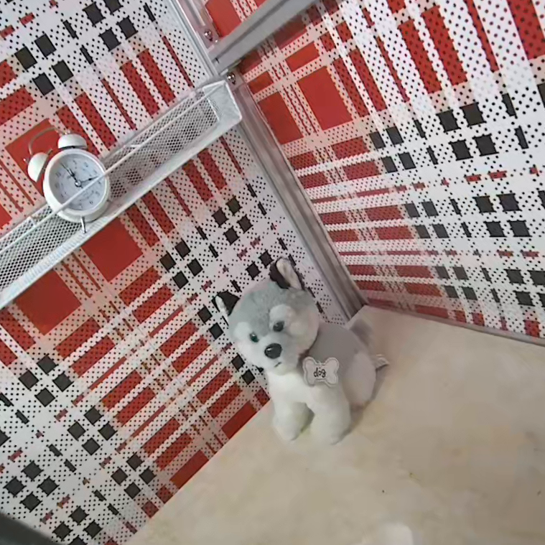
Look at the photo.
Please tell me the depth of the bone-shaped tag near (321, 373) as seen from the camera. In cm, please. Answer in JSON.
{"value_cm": 62.6}
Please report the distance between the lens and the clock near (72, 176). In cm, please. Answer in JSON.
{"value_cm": 59.5}
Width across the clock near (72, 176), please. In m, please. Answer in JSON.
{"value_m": 0.079}
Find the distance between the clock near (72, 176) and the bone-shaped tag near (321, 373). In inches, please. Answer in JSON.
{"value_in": 15.3}
